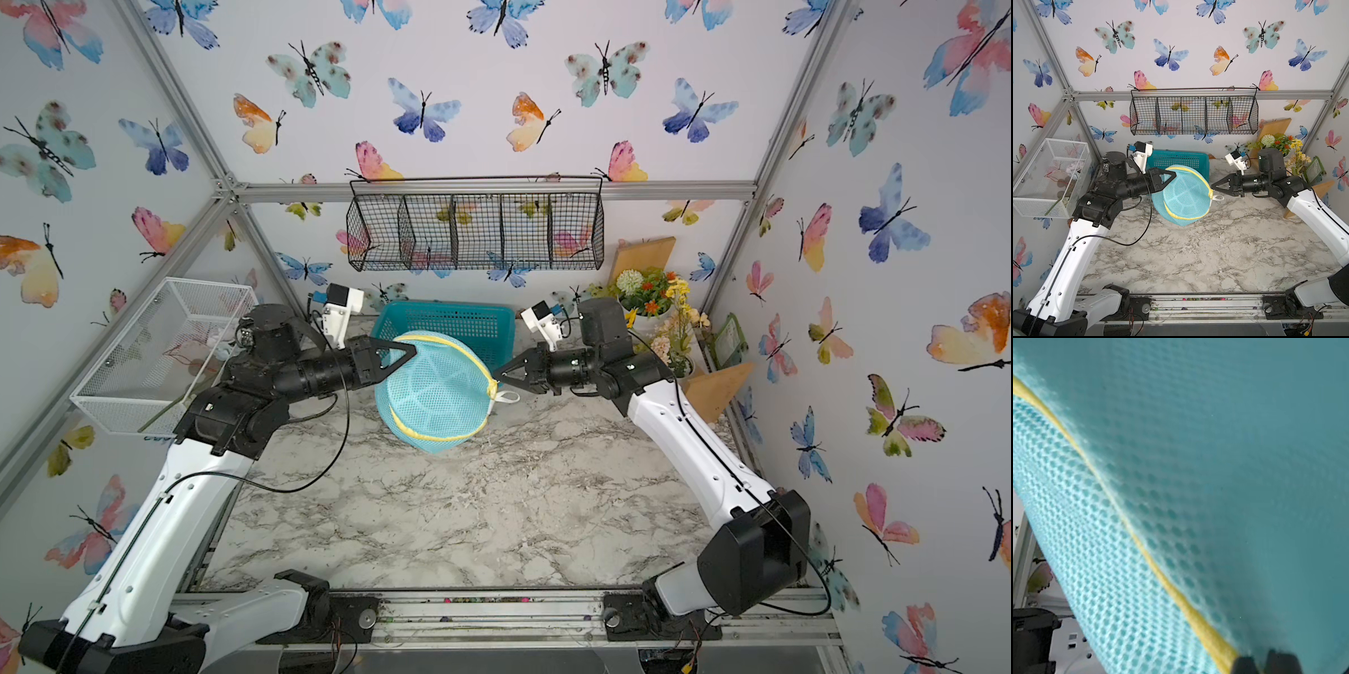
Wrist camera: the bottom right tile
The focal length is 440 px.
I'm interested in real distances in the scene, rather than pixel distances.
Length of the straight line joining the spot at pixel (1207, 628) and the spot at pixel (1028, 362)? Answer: 3.2 inches
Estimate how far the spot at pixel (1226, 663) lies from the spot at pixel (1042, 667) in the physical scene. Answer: 17.8 inches
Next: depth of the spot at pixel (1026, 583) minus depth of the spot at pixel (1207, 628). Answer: 27.8 inches
